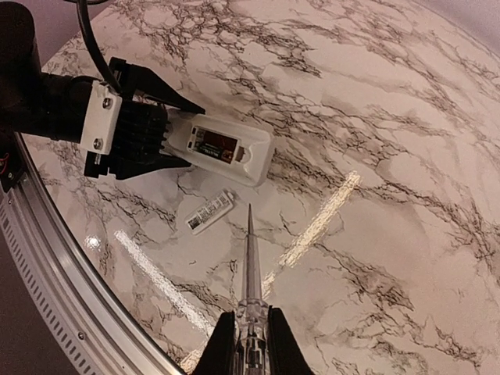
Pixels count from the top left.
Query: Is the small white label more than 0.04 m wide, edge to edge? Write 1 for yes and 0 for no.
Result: 0
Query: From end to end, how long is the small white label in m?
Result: 0.058 m
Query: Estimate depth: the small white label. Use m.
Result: 0.295 m
